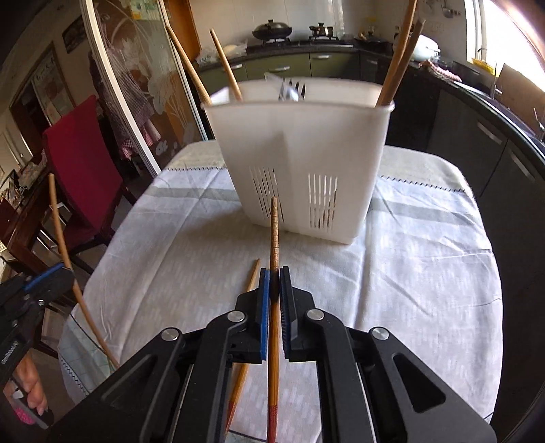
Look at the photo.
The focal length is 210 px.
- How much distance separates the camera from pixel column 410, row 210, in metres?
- Somewhere near 0.23 metres.
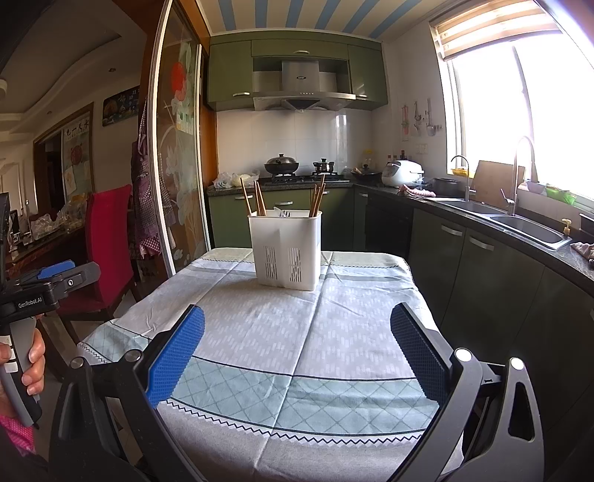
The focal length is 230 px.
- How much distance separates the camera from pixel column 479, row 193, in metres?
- Somewhere near 1.04 metres.
